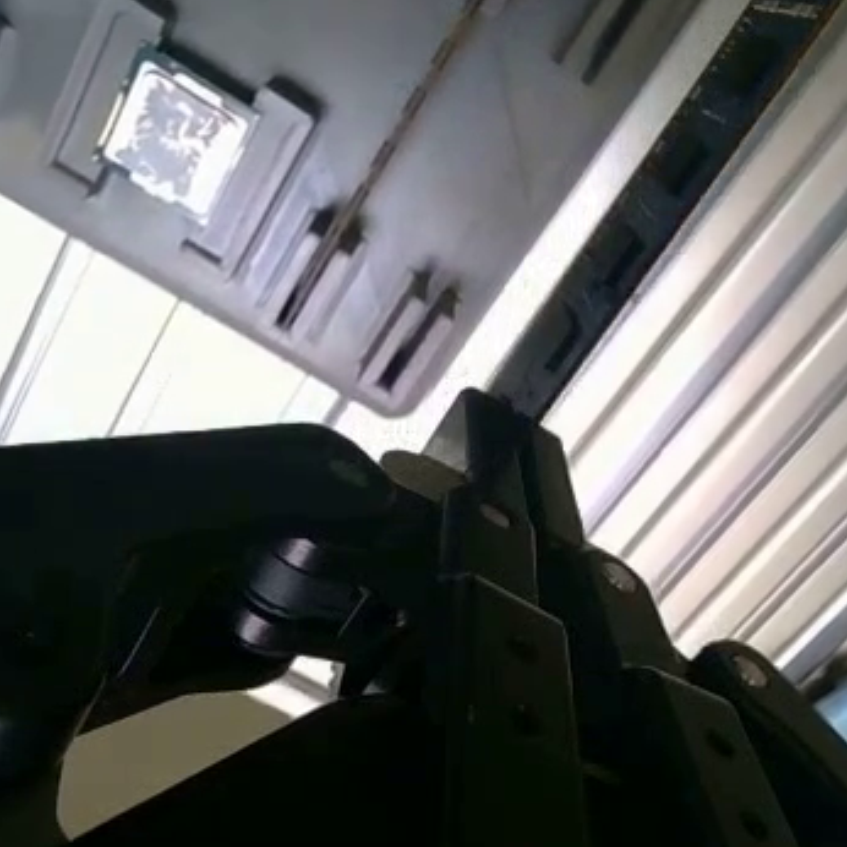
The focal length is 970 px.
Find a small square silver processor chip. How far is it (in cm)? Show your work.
Pixel: (179, 133)
Edge pixels: (119, 105), (232, 167)
Size in the image = sqrt((232 - 119)**2 + (167 - 105)**2) = 129 px
True size ~ 3.5 cm
Distance = focal length * true size / size in the image = 970 * 3.5 / 129 = 26.3 cm
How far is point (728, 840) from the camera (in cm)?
7.5
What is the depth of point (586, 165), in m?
0.29
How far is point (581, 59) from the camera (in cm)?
27.4
